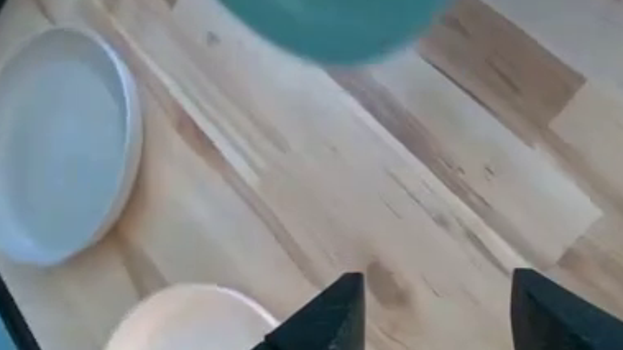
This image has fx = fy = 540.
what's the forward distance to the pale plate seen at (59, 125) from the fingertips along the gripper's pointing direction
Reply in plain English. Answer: Looking down the gripper's axis, the fingertips are behind the pale plate seen at (59, 125) by 334 mm.
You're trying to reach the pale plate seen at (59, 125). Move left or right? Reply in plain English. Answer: Measured against the claw, the pale plate seen at (59, 125) lies left.
